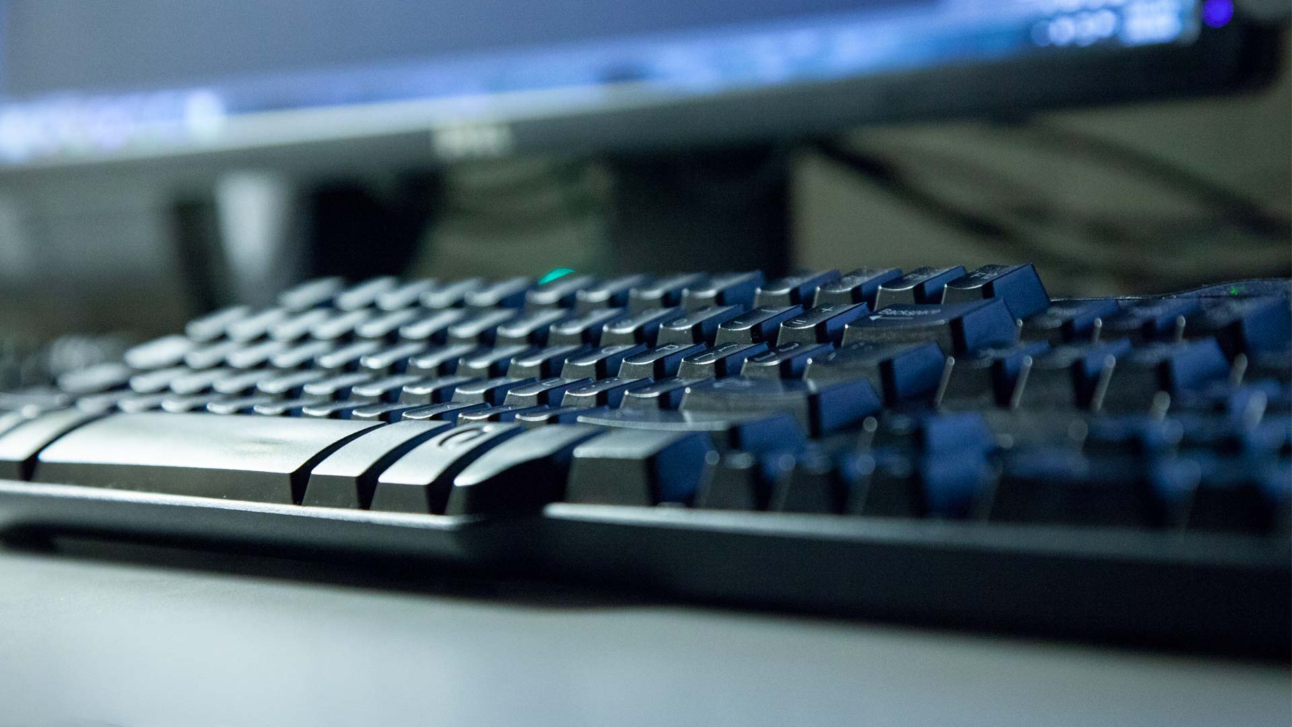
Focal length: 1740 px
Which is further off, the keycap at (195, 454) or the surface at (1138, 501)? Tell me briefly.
Looks like the keycap at (195, 454).
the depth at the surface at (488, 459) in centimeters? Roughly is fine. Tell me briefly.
Depth: 45 centimetres.
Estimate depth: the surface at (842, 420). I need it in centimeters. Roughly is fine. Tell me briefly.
44 centimetres or so.
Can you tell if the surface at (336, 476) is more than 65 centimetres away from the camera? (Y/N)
N
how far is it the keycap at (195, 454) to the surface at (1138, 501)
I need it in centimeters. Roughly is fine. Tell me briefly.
I'd say 27 centimetres.
